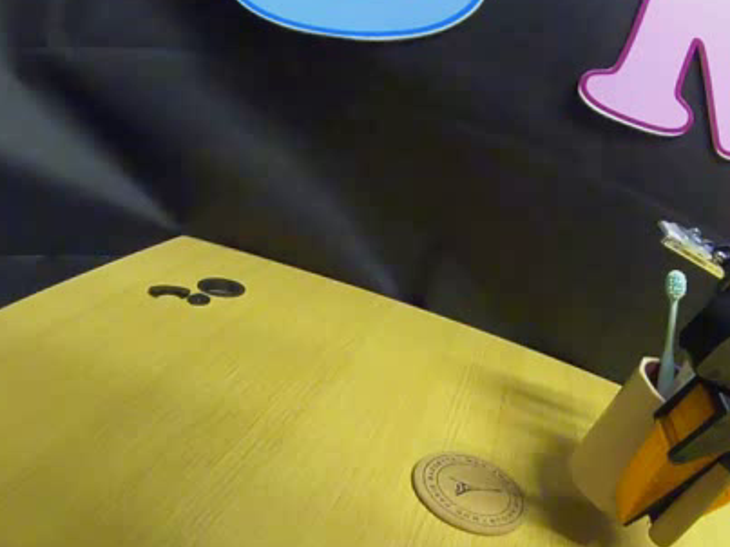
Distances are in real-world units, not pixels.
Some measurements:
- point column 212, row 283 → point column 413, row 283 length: 0.243m.
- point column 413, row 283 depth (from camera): 0.723m.
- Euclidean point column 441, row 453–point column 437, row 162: 0.367m.
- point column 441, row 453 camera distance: 0.428m.
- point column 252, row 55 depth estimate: 0.620m.
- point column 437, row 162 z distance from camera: 0.637m.
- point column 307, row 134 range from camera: 0.662m.
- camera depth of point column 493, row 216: 0.650m.
